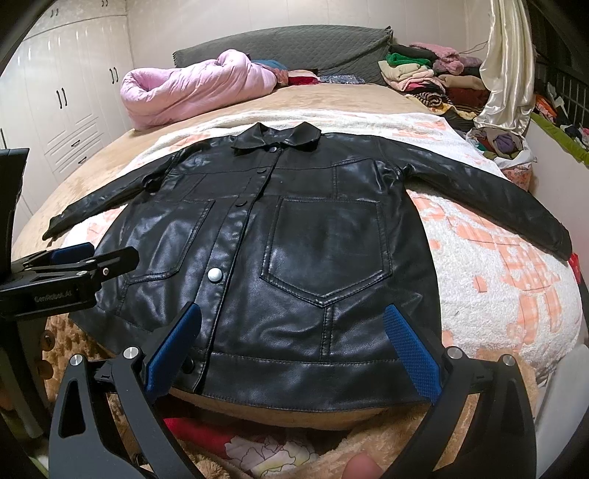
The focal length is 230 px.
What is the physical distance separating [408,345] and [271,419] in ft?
0.471

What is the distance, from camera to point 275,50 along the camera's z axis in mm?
1515

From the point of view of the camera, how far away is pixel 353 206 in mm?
280

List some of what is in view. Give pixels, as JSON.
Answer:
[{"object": "grey headboard", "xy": [294, 44]}, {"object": "cream curtain", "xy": [508, 66]}]

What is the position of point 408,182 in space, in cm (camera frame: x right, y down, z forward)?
(18.1, -9.4, 31.5)

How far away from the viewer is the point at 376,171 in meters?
0.326

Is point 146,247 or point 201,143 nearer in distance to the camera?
point 146,247

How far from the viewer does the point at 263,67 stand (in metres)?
1.198

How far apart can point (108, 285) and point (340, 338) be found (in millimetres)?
290

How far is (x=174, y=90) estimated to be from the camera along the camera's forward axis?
827 millimetres

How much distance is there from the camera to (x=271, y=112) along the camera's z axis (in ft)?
2.298

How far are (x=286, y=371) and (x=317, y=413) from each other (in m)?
0.044

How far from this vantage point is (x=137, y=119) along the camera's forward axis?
3.155 ft

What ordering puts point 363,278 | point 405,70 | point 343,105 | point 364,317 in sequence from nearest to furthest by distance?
point 364,317 → point 363,278 → point 343,105 → point 405,70

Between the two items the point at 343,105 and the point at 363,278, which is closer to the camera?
the point at 363,278

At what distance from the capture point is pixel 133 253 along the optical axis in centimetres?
14.2

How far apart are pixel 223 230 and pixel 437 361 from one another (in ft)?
0.824

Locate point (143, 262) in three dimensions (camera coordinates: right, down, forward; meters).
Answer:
(-0.188, 0.026, 0.239)
